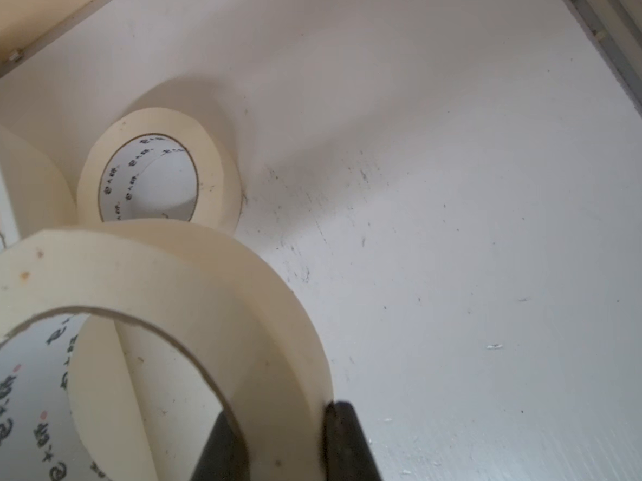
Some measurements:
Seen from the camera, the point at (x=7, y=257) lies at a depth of 7 centimeters.
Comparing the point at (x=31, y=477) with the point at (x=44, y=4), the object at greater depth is the point at (x=44, y=4).
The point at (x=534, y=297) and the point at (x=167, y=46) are 33 centimeters apart.
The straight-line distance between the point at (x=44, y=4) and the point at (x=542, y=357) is 47 centimeters.
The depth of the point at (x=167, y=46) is 29 centimeters.
